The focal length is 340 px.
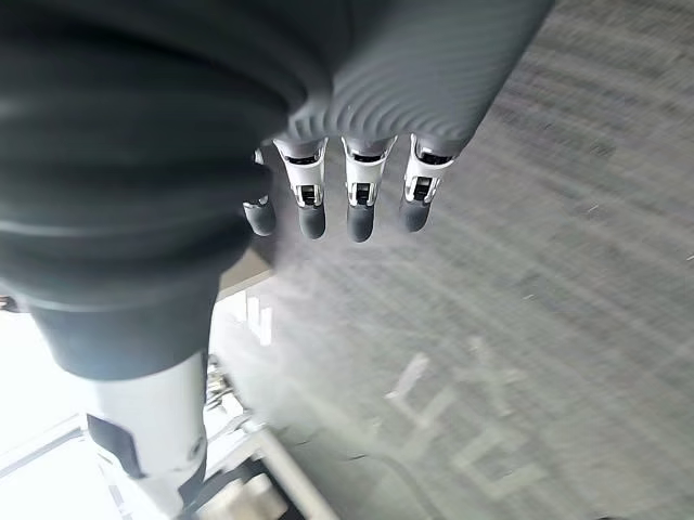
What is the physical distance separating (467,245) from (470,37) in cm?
69.9

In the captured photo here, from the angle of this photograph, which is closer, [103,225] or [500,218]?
[103,225]

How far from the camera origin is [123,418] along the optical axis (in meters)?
0.07

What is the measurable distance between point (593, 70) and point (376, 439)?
1.22 m

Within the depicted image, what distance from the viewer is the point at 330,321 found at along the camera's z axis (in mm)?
1190

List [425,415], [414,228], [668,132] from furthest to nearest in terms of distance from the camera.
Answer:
[425,415]
[668,132]
[414,228]

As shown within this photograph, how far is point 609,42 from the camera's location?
17.99 inches

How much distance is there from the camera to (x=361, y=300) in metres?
1.03

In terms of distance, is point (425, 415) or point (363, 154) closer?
point (363, 154)

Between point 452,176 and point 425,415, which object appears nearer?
point 452,176

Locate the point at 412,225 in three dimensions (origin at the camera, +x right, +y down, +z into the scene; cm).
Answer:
(4.5, -2.8, 18.6)

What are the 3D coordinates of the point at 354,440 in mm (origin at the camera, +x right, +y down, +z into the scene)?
(98, 670, 1410)

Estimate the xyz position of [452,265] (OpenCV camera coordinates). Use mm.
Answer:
(273, -26, 761)

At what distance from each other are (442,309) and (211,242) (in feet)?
2.69

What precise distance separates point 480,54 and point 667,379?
0.74m

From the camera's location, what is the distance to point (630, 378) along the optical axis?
0.59 metres

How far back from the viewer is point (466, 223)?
699 mm

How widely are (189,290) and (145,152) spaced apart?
0.02 m

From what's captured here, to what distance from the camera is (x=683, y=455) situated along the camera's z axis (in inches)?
22.52

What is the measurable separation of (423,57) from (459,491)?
1258mm

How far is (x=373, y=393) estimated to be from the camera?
1.17 m

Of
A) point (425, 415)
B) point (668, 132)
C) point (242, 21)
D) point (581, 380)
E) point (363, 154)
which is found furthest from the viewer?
point (425, 415)

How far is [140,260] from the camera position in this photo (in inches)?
2.09
